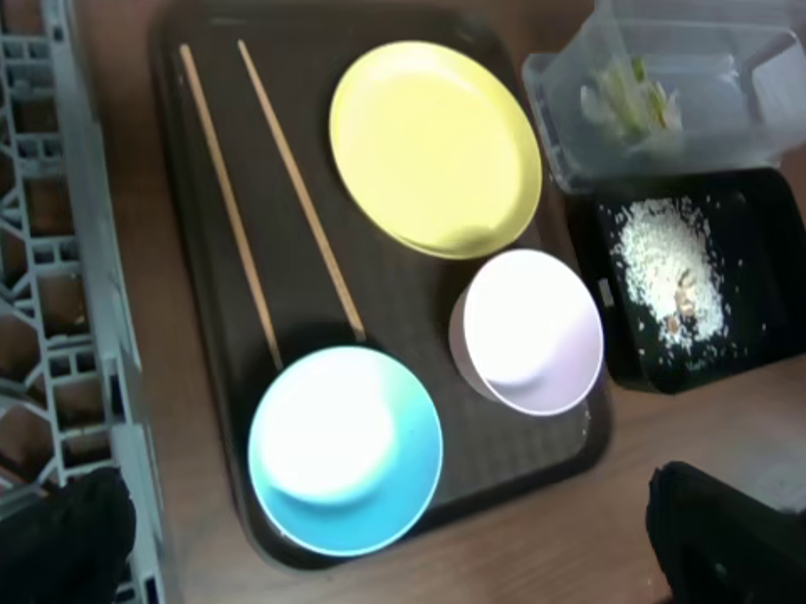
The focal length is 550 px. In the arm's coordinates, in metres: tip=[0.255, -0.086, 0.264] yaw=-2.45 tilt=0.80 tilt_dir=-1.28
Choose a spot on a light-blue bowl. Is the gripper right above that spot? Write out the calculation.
Light-blue bowl: at (343, 433)
Going straight down, the gripper lands at: (218, 463)
Error right in the picture ≈ 0.080 m
Error up in the picture ≈ 0.020 m
Picture right, in the arm's axes = (cos(yaw), sin(yaw)) = (cos(-2.45), sin(-2.45)) = (-0.770, -0.638)
Picture up, in the arm's axes = (-sin(yaw), cos(yaw)) = (0.638, -0.770)
Move = error right × picture right + error up × picture up = 0.080 × (-0.770, -0.638) + 0.020 × (0.638, -0.770) = (-0.049, -0.066) m
New position = tip + move = (0.255, -0.086) + (-0.049, -0.066) = (0.206, -0.152) m
Distance to move = √((-0.049)² + (-0.066)²) = 0.082 m
Lined up (within 0.02 m)? 0.082 ≥ 0.02, so no
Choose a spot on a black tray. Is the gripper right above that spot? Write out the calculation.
Black tray: at (511, 452)
Going straight down, the gripper lands at: (218, 463)
Error right in the picture ≈ 0.214 m
Error up in the picture ≈ 0.008 m
Picture right, in the arm's axes = (cos(yaw), sin(yaw)) = (cos(-2.45), sin(-2.45)) = (-0.770, -0.638)
Picture up, in the arm's axes = (-sin(yaw), cos(yaw)) = (0.638, -0.770)
Move = error right × picture right + error up × picture up = 0.214 × (-0.770, -0.638) + 0.008 × (0.638, -0.770) = (-0.160, -0.143) m
New position = tip + move = (0.255, -0.086) + (-0.160, -0.143) = (0.095, -0.229) m
Distance to move = √((-0.160)² + (-0.143)²) = 0.215 m
Lined up (within 0.02 m)? 0.215 ≥ 0.02, so no
